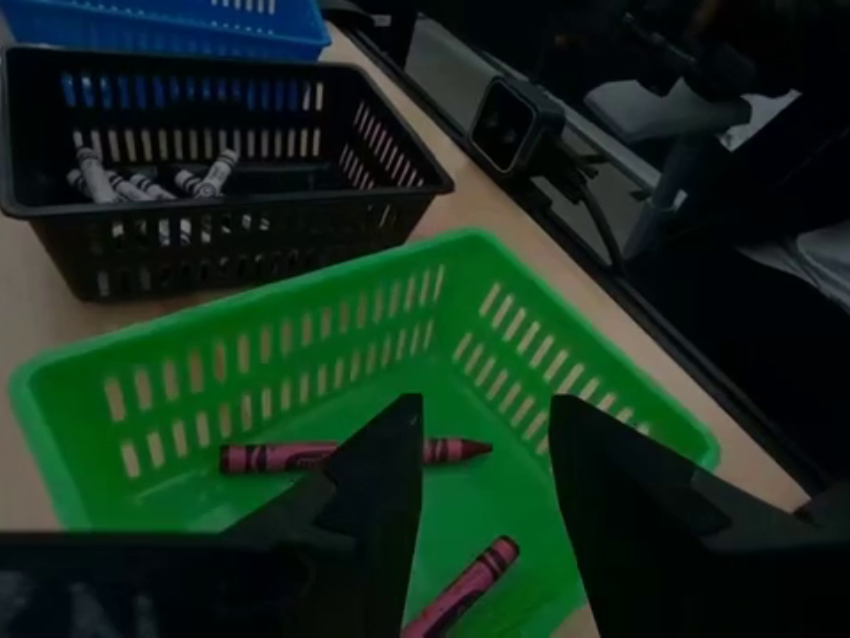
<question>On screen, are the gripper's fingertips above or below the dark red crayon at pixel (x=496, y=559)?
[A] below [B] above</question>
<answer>[B]</answer>
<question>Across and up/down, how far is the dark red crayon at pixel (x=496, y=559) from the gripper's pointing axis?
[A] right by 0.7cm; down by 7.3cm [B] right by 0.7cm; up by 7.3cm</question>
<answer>[A]</answer>
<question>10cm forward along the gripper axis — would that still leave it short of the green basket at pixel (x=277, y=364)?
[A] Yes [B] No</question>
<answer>[B]</answer>
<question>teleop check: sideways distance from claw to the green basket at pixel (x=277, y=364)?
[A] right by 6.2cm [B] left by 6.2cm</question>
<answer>[B]</answer>
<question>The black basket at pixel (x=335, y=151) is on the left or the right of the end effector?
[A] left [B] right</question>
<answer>[A]</answer>
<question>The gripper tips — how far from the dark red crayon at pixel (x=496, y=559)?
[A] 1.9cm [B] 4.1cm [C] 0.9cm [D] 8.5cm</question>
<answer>[D]</answer>
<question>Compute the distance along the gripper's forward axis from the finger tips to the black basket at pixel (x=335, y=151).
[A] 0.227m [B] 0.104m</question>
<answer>[A]</answer>
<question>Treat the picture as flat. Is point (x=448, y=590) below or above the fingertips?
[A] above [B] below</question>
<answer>[B]</answer>
